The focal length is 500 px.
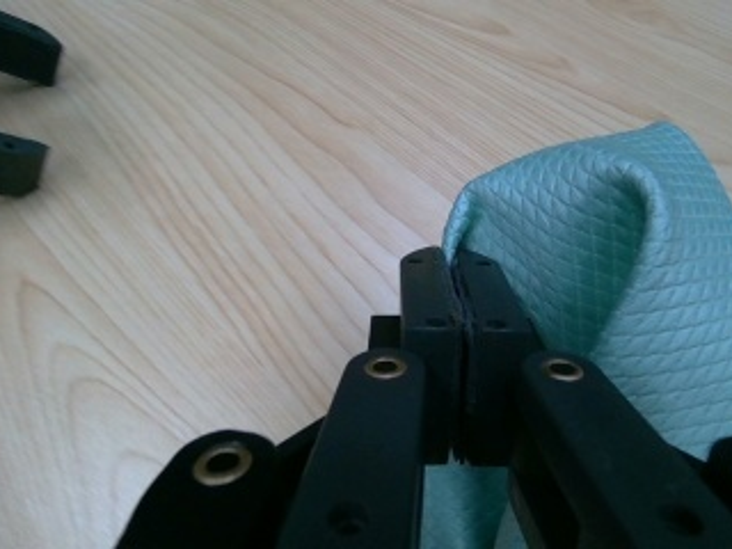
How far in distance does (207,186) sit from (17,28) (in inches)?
4.33

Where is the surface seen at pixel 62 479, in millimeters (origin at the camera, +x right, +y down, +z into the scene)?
(-82, 56, 141)

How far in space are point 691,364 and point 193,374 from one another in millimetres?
130

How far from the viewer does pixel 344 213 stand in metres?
0.181

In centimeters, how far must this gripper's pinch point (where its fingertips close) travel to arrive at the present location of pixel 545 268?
2.8

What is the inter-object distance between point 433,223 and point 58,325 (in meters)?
0.127

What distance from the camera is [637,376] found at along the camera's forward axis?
9.1 cm

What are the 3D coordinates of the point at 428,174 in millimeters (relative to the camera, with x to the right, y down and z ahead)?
(24, -38, 187)

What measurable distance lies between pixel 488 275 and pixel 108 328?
0.415 ft

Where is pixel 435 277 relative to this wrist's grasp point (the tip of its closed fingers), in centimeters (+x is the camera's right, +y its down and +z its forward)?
(-0.4, -0.6, -1.5)

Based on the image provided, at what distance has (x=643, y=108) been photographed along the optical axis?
19.6 centimetres

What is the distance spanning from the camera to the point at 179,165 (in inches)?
7.92

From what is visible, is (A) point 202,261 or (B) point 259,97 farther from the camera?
(B) point 259,97

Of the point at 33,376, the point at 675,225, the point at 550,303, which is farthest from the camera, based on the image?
the point at 33,376

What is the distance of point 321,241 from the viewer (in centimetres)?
17.5

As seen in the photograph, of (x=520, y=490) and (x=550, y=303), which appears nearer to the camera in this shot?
(x=520, y=490)

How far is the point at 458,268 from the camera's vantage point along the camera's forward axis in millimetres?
106

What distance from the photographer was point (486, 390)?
0.078 m

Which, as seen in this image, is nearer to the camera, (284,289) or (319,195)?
(284,289)

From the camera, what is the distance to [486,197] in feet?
0.409

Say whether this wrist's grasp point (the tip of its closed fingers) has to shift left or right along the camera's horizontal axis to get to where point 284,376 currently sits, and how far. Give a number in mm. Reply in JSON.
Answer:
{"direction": "left", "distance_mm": 41}

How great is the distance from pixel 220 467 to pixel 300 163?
15.0 cm

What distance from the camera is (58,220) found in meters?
0.191

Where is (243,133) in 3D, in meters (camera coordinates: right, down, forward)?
(-0.050, -0.058, 0.208)

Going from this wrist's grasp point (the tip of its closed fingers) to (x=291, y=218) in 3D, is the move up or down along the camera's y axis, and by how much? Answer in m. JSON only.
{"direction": "up", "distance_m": 0.027}

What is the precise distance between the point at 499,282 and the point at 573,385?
3.1 cm

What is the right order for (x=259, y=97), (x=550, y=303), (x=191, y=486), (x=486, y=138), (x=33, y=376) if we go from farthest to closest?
(x=259, y=97), (x=486, y=138), (x=33, y=376), (x=550, y=303), (x=191, y=486)
